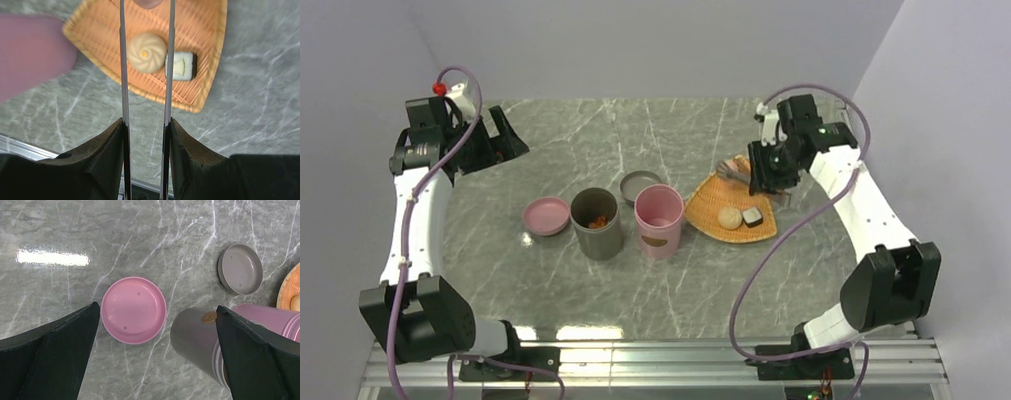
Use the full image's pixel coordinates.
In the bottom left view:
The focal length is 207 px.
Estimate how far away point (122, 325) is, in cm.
35.3
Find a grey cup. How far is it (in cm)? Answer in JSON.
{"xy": [200, 339], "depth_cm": 31.7}
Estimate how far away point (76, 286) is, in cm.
33.4
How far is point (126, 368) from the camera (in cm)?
37.3
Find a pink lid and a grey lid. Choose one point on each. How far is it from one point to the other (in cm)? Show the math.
Pink lid: pixel (133, 310), depth ≈ 36.2 cm
Grey lid: pixel (240, 269), depth ≈ 45.9 cm
Gap across the image ≈ 23.9 cm
Depth gap = 45.9 − 36.2 = 9.7 cm
Distance = √(gap across the image² + depth gap²) = √(23.9² + 9.7²) = 25.8 cm
